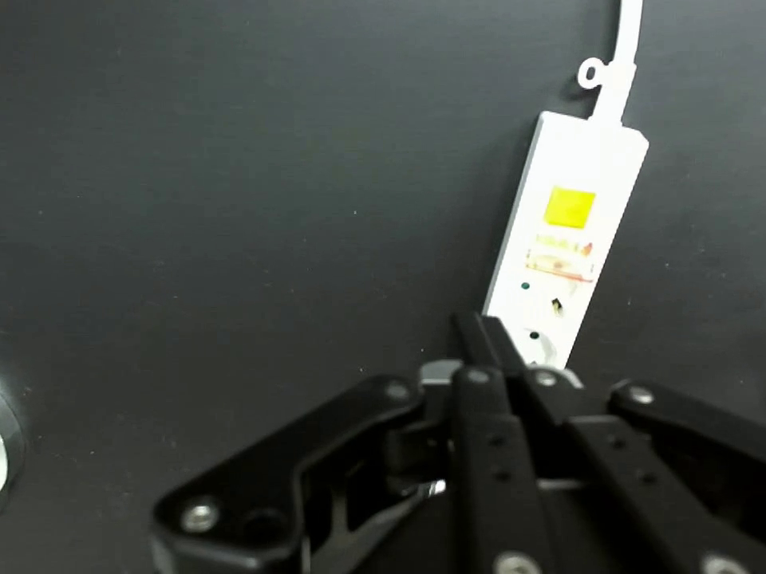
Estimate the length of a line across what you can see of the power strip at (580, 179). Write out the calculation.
Real size ~ 5.5 cm
Endpoints: (526, 158), (629, 198)
Apparent size = sqrt((629 - 526)**2 + (198 - 158)**2) = 110 px
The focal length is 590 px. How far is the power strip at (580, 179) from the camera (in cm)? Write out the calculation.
Depth = focal length * real size / apparent size = 590 * 5.5 / 110 = 29.5 cm
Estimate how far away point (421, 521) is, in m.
0.089
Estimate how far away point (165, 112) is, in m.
0.353
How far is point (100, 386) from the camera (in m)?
0.455
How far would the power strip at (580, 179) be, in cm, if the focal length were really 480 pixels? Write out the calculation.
Depth = focal length * real size / apparent size = 480 * 5.5 / 110 = 24.0 cm
